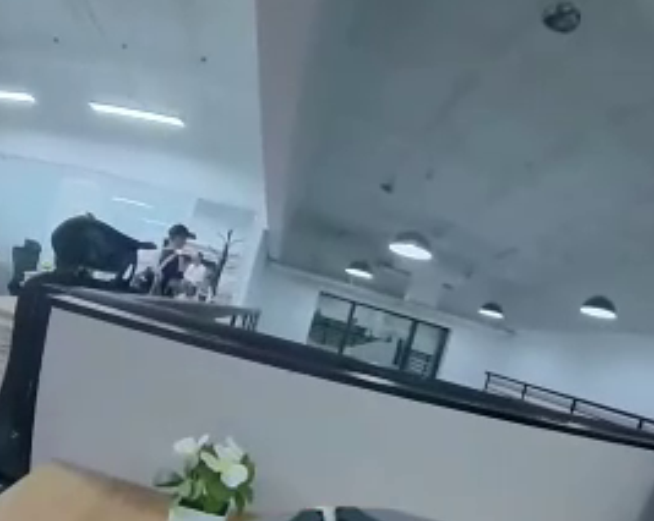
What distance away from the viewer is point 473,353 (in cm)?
720.6

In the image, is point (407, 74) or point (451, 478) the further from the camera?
point (407, 74)

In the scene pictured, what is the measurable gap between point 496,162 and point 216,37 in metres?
3.417

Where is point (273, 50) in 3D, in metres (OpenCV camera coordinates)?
(-0.237, -0.964, 1.607)

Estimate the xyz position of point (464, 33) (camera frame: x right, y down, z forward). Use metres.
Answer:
(1.082, -1.861, 2.741)

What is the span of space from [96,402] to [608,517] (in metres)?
1.036

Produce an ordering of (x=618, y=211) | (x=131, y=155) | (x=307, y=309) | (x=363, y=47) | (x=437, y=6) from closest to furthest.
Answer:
1. (x=437, y=6)
2. (x=363, y=47)
3. (x=618, y=211)
4. (x=131, y=155)
5. (x=307, y=309)

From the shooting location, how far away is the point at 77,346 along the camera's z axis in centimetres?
46.4

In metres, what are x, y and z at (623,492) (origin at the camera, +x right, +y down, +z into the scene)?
(0.668, 0.483, 0.581)

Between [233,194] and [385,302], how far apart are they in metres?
3.574

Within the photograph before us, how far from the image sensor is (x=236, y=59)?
4055mm

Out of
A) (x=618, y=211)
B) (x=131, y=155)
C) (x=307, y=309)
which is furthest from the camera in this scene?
(x=307, y=309)

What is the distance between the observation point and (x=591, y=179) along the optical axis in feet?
12.505

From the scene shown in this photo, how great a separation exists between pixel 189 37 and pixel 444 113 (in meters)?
2.840

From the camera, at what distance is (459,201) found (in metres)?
5.317

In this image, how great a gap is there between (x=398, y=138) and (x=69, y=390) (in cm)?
443.2

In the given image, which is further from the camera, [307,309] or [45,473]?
[307,309]

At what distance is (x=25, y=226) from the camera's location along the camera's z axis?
4.669 meters

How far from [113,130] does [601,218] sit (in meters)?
7.009

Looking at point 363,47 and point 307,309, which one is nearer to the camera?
point 363,47

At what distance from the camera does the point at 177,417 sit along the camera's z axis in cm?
47.3

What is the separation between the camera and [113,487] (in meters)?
0.415

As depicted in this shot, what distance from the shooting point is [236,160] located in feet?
17.324
